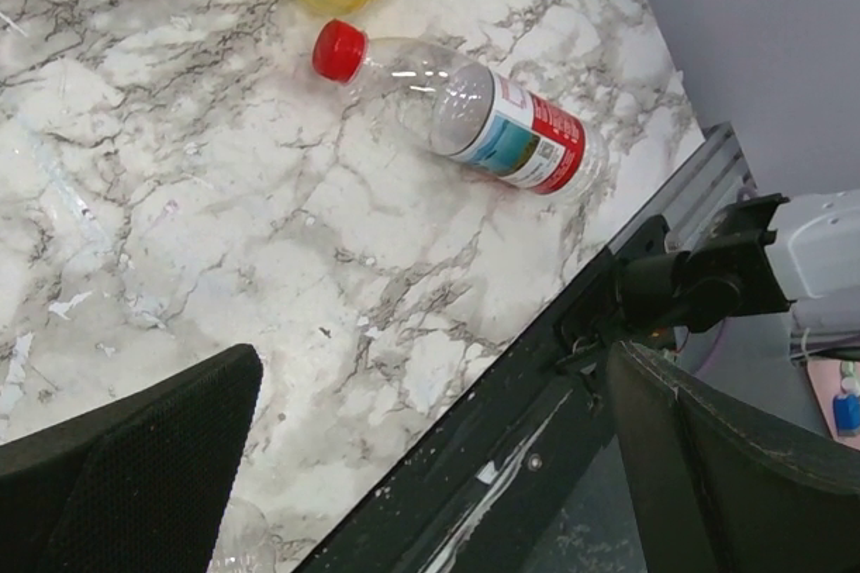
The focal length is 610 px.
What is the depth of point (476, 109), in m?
0.379
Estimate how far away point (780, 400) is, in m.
0.727
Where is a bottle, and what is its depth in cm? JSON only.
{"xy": [466, 113], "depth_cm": 38.2}
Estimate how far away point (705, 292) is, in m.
0.445
